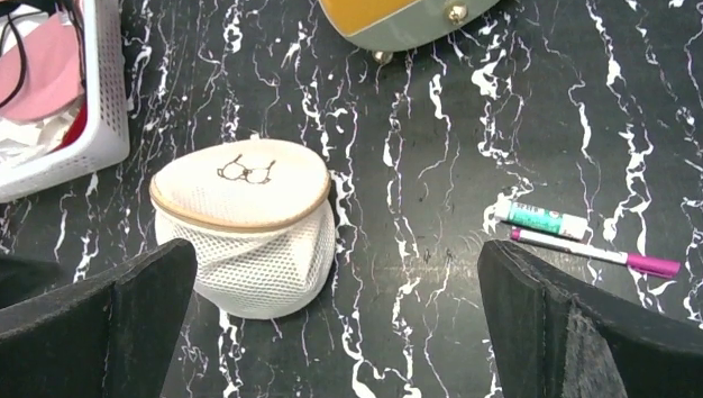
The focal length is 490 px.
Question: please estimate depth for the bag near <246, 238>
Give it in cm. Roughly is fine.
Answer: About 41cm

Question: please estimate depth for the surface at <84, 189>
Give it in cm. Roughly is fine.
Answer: About 60cm

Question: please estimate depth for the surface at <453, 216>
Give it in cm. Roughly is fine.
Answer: About 48cm

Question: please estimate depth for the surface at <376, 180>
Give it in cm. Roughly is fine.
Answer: About 51cm

